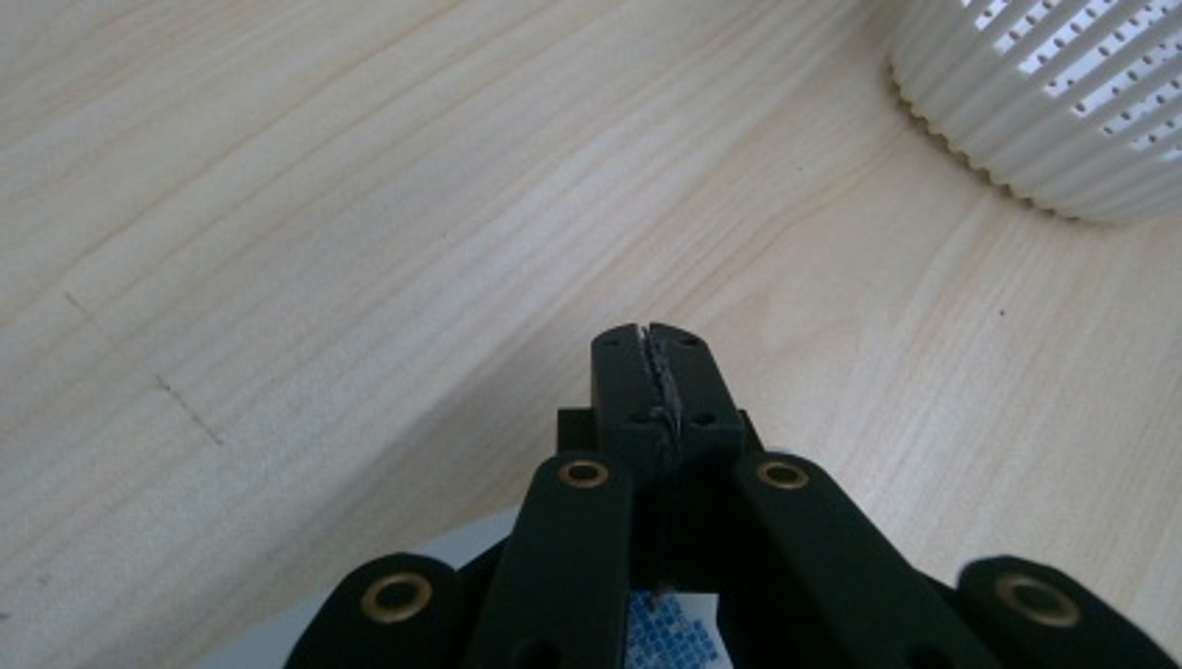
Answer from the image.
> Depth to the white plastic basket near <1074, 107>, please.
around 141 millimeters
